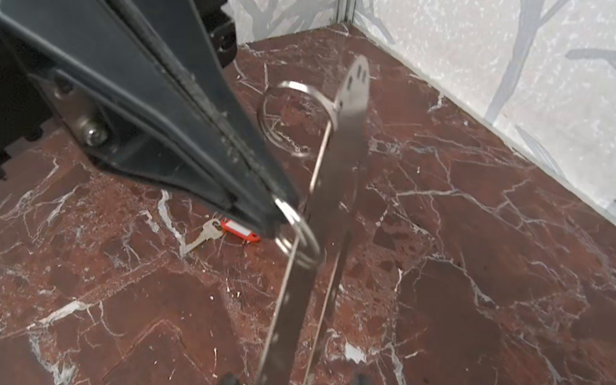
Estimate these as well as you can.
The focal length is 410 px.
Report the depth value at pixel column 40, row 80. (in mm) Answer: I'd say 101 mm.
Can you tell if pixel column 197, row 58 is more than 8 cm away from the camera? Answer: Yes.
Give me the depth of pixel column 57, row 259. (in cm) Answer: I'd say 41.6 cm.
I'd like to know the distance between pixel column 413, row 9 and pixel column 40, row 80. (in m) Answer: Straight line: 0.740 m.
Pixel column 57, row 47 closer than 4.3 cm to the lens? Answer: No.
